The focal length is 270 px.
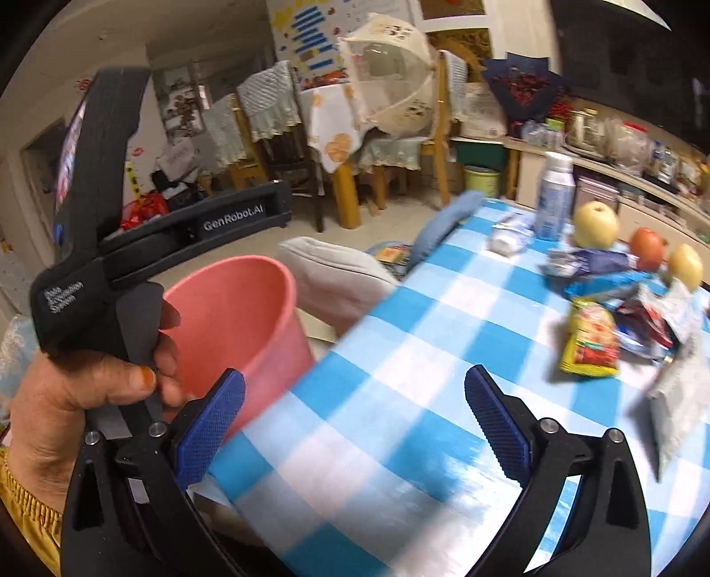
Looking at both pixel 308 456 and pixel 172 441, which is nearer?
pixel 172 441

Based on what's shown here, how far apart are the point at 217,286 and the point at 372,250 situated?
18.95 inches

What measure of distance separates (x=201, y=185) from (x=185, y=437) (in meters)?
3.497

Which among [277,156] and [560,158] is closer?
[560,158]

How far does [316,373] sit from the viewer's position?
23.6 cm

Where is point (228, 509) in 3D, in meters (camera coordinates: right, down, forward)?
(-0.097, 0.163, 0.140)

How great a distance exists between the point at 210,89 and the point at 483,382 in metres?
4.739

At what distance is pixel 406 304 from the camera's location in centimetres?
28.8

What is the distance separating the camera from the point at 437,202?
157.7cm

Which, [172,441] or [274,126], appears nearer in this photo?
[172,441]

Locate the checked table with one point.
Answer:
(400, 337)

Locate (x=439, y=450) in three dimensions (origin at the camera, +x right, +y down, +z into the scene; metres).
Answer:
(0.058, 0.111, 0.165)

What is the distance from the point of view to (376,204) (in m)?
1.614

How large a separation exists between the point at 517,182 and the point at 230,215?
146.5cm

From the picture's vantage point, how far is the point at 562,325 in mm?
224

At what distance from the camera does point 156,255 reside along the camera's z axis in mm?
77

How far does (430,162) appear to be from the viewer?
130.3 centimetres

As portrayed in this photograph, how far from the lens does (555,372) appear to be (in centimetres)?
18.8
